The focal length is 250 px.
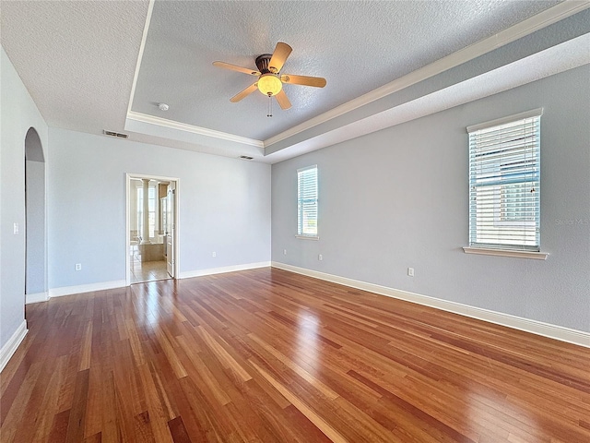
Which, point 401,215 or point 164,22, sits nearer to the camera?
point 164,22

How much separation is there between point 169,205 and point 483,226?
5914mm

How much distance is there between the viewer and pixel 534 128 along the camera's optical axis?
273cm

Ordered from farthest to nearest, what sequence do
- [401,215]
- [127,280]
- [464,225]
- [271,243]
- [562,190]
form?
1. [271,243]
2. [127,280]
3. [401,215]
4. [464,225]
5. [562,190]

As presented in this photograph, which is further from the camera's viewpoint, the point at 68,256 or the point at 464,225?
the point at 68,256

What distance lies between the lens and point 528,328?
276 cm

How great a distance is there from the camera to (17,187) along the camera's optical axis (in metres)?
2.60

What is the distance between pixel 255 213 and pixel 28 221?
13.5 feet

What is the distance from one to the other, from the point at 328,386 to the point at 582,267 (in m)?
2.75

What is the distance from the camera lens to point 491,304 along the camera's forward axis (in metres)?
3.02

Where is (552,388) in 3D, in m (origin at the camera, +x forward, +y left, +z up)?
(1.84, -1.89, -1.22)

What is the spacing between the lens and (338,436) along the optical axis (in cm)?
142

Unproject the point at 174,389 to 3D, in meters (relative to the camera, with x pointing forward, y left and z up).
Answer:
(1.82, 0.87, -1.21)

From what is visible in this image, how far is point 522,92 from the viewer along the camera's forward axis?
9.16 feet

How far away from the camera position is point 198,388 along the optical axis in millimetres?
1835

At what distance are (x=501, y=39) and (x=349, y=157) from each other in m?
2.56

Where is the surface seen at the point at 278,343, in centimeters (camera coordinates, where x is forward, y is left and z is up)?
(250, 16, -121)

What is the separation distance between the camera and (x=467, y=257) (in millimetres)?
3236

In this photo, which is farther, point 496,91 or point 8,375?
point 496,91

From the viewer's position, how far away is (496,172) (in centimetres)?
300

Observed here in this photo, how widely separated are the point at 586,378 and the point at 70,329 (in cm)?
492

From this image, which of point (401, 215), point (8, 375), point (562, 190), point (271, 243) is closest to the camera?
point (8, 375)

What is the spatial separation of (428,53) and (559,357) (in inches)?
127
